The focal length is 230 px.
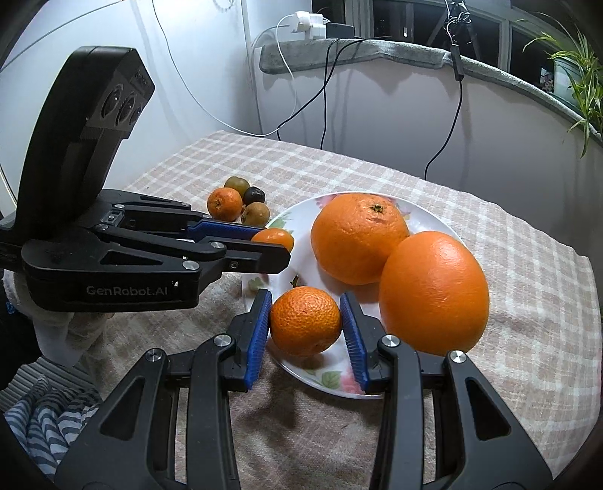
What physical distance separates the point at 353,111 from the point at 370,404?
49.5 cm

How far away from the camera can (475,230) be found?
0.708 ft

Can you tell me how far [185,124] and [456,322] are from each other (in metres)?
0.55

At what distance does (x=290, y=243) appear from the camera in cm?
15.0

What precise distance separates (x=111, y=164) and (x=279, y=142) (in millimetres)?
332

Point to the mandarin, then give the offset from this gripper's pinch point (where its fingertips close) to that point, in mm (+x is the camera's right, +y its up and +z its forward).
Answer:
(305, 320), offset (0, 0, -30)

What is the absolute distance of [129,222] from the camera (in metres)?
0.11

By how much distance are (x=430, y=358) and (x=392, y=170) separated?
287mm

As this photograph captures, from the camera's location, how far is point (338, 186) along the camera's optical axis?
28.4cm

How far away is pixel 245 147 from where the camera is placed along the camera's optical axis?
1.274 feet

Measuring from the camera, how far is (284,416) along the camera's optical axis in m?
0.11

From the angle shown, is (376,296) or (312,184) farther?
(312,184)

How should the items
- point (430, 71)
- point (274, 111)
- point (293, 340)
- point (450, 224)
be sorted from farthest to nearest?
1. point (274, 111)
2. point (430, 71)
3. point (450, 224)
4. point (293, 340)

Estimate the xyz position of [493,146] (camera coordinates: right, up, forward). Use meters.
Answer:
(0.349, 0.168, 0.293)

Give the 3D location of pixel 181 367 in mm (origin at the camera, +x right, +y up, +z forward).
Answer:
(-42, -45, 64)

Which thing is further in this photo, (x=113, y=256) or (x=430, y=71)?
(x=430, y=71)

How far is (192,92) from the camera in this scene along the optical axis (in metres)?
0.39

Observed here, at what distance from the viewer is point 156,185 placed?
1.087 feet
